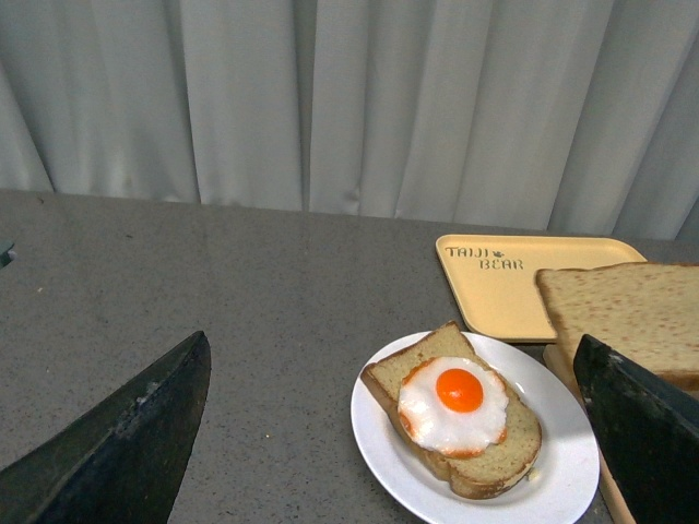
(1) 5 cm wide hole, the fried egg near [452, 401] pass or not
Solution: No
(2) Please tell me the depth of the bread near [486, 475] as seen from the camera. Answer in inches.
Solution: 12.6 in
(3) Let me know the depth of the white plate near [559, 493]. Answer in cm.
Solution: 32.1 cm
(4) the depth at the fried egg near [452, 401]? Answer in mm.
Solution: 339 mm
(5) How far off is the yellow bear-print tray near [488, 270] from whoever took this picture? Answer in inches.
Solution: 24.4 in
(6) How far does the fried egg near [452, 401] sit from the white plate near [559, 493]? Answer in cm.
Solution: 10.1 cm
